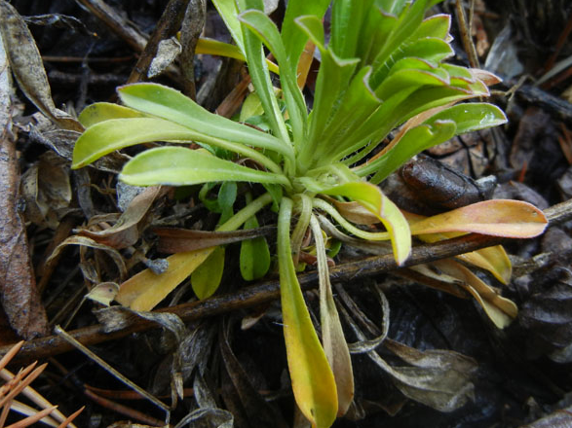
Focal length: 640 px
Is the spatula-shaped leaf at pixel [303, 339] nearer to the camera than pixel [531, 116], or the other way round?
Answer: The spatula-shaped leaf at pixel [303, 339].
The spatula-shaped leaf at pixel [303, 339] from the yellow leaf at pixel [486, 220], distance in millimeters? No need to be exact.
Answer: Around 49 mm.
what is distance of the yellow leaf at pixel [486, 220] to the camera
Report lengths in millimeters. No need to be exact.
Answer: Around 146 mm.
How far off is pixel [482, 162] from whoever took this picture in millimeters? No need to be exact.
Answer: Around 198 mm.
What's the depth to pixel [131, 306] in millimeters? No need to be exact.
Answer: Around 141 mm.
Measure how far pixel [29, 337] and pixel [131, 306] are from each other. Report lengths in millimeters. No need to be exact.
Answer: Around 25 mm.
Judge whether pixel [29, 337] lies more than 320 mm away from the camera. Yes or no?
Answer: No.
